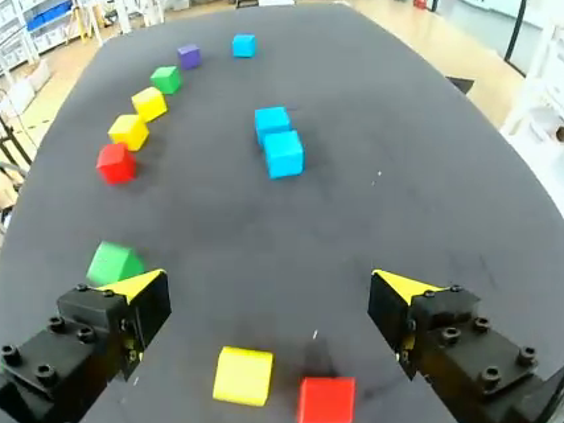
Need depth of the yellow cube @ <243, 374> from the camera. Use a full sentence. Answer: Relative to the camera, the yellow cube @ <243, 374> sits at a depth of 14 cm.
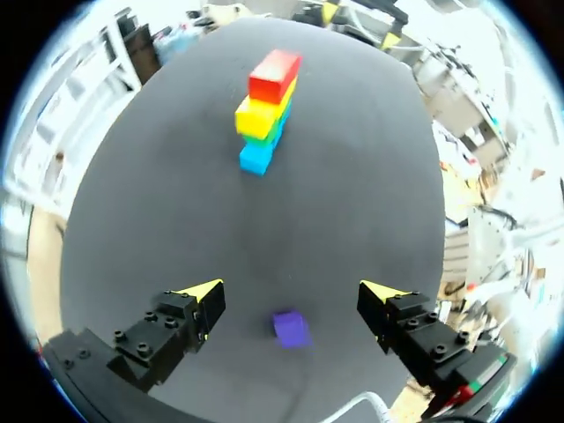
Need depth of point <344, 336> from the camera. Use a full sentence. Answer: Relative to the camera, point <344, 336> sits at a depth of 19 cm.
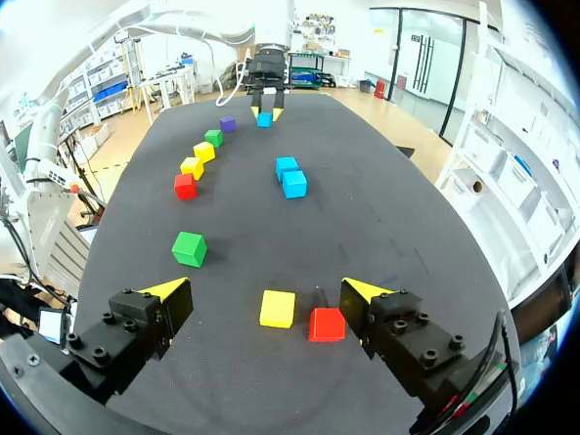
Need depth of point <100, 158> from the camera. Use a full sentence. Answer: Relative to the camera, point <100, 158> sits at a depth of 169 cm.
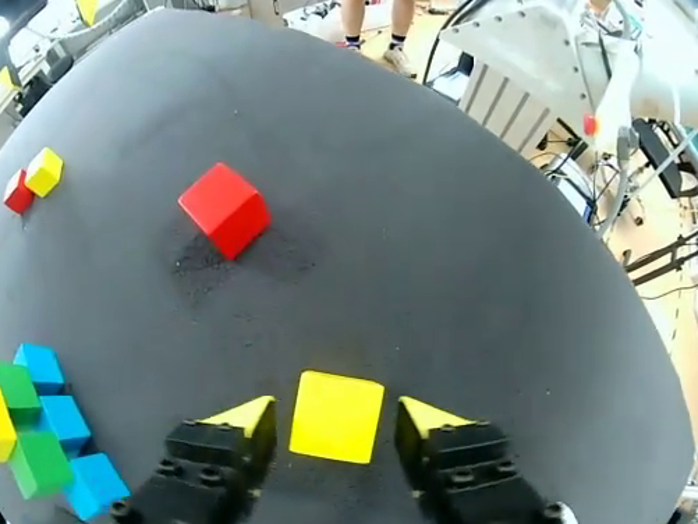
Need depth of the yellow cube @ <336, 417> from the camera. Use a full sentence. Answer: Relative to the camera, the yellow cube @ <336, 417> sits at a depth of 9 cm.
